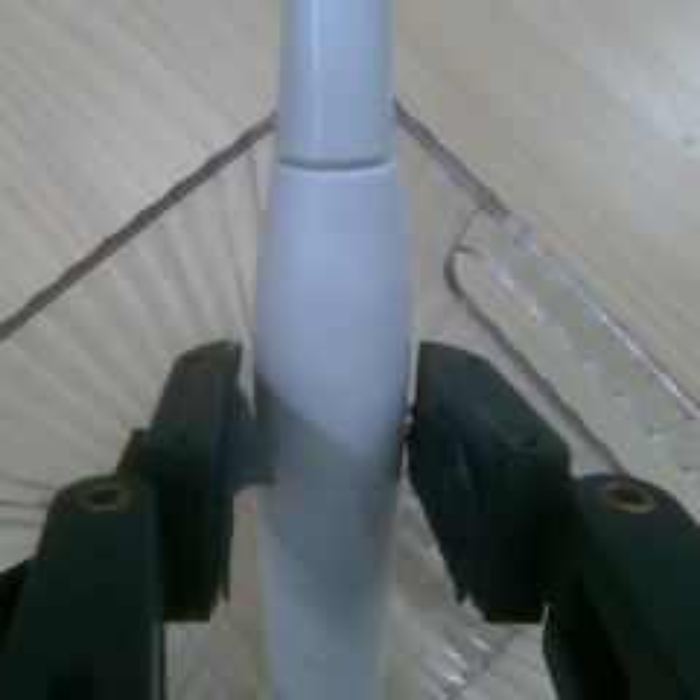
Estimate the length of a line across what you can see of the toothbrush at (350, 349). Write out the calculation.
True size ≈ 2.1 cm
Endpoints: (255, 349), (406, 349)
Size in the image = 406 - 255 = 151 px
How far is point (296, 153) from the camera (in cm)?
7.6
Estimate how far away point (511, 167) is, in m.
0.213
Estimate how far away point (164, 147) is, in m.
0.218
